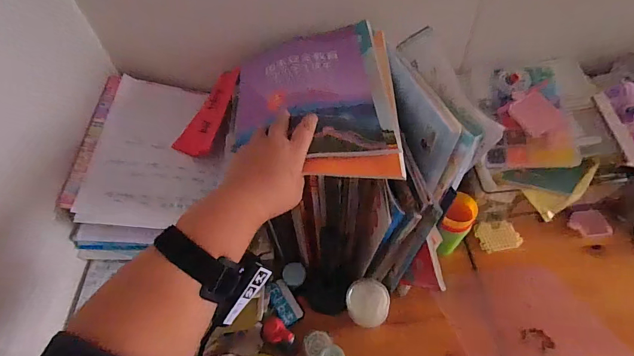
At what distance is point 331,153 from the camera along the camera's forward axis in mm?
387

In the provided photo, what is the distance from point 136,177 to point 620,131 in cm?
68.6

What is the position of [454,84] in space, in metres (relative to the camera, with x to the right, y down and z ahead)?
(0.172, -0.117, 0.446)

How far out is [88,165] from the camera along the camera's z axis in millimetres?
499

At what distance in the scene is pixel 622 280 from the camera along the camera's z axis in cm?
61.0

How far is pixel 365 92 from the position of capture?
0.447 m

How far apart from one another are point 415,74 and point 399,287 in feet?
1.121

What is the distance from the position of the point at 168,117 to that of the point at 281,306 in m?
0.375

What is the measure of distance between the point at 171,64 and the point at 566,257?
78.3 cm

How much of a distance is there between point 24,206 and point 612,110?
2.556 ft

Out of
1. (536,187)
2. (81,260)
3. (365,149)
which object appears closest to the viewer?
(365,149)

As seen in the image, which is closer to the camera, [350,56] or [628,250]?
[350,56]

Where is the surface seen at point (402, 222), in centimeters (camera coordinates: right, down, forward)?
(10.2, 5.3, 42.5)

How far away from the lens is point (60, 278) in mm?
456

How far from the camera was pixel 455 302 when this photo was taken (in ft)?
2.016

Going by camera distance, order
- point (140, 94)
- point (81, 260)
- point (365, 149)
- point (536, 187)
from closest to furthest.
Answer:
1. point (365, 149)
2. point (81, 260)
3. point (536, 187)
4. point (140, 94)

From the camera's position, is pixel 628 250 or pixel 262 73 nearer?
pixel 262 73

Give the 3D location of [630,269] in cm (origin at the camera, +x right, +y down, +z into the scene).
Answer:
(54.4, 15.8, 62.0)

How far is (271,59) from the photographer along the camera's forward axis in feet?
1.741

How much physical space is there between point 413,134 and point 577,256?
0.415 metres

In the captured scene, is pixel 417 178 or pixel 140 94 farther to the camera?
pixel 140 94

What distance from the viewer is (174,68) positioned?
658 millimetres

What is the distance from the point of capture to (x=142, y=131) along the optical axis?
0.574m
